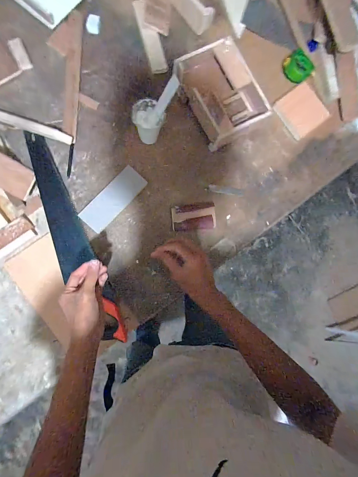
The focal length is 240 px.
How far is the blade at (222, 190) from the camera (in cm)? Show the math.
Endpoints: (205, 187), (243, 193)
Physical size ~ 9.7 cm
Apparent size = sqrt((243 - 205)**2 + (193 - 187)**2) = 38 px
Depth = focal length * physical size / apparent size = 240 * 9.7 / 38 = 61.3 cm
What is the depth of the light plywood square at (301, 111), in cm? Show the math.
Endpoints: (287, 92), (315, 129)
Physical size ~ 11.9 cm
Apparent size = sqrt((315 - 287)**2 + (129 - 92)**2) = 46 px
Depth = focal length * physical size / apparent size = 240 * 11.9 / 46 = 62.1 cm
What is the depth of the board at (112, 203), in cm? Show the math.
Endpoints: (86, 225), (138, 173)
Physical size ~ 17.4 cm
Apparent size = sqrt((138 - 86)**2 + (225 - 173)**2) = 74 px
Depth = focal length * physical size / apparent size = 240 * 17.4 / 74 = 56.4 cm
